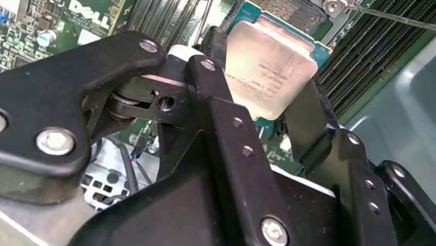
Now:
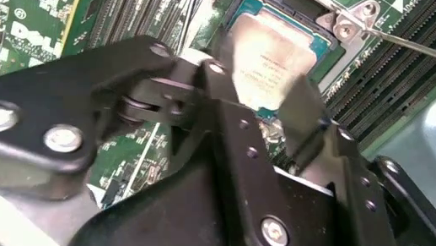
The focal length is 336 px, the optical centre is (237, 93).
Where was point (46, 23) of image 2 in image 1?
[97, 0]
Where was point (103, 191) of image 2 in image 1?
[131, 147]
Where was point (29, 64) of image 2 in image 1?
[79, 35]
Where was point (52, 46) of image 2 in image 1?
[100, 20]
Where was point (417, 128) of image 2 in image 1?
[392, 89]
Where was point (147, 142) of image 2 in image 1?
hidden
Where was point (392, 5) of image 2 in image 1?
out of view
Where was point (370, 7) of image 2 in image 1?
out of view
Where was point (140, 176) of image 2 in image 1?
hidden
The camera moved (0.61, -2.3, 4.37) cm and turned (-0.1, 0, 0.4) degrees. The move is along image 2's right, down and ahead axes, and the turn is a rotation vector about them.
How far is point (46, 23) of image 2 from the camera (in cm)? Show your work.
Same point in image 1: (97, 0)
Lens distortion: small
Corrected for the turn = (97, 0) rotated by (0.1, 0, -0.4) degrees = (96, 0)
Disparity in x = 96 − 46 = 50 px
Pixels from centre = 96 − 237 = -141 px
Depth = (focal length × move right − pixels from centre × move ahead) / disparity = (336 × 0.61 − (-141) × 4.37) / 50 = (204.96 − (-616.17)) / 50 = 821.13 / 50 = 16.4 cm
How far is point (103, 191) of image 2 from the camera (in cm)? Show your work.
Same point in image 1: (131, 147)
Lens distortion: small
Corrected for the turn = (131, 147) rotated by (0.1, 0, -0.4) degrees = (131, 147)
Disparity in y = 147 − 191 = -44 px
Pixels from centre = 147 − 93 = 54 px
Depth = (focal length × move down − pixels from centre × move ahead) / disparity = (336 × (-2.3) − 54 × 4.37) / (-44) = (-772.8 − 235.98) / (-44) = -1008.78 / (-44) = 22.9 cm
